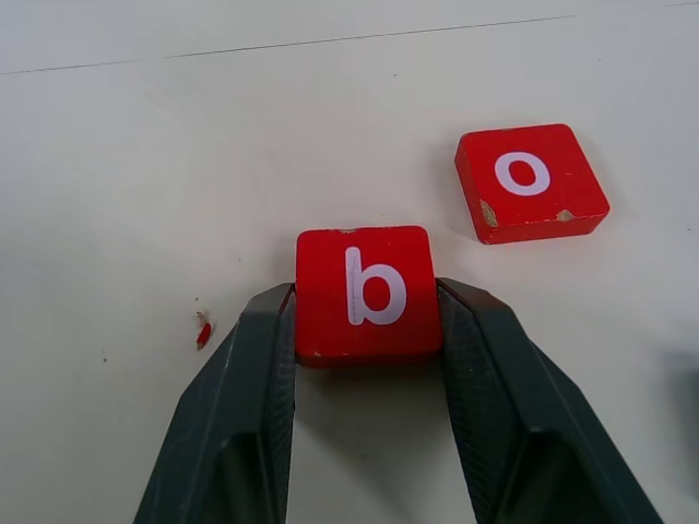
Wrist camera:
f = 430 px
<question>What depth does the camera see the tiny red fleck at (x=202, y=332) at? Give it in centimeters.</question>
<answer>10.6</answer>
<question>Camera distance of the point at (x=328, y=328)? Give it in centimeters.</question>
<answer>9.1</answer>
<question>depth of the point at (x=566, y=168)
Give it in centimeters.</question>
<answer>11.1</answer>
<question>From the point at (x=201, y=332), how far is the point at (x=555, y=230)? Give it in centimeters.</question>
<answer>9.2</answer>
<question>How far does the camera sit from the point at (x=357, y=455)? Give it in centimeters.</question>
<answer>9.1</answer>
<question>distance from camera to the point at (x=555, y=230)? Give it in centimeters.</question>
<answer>10.9</answer>
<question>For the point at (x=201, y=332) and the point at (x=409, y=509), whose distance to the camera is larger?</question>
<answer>point at (x=201, y=332)</answer>
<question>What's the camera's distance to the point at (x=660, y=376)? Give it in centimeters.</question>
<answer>9.3</answer>
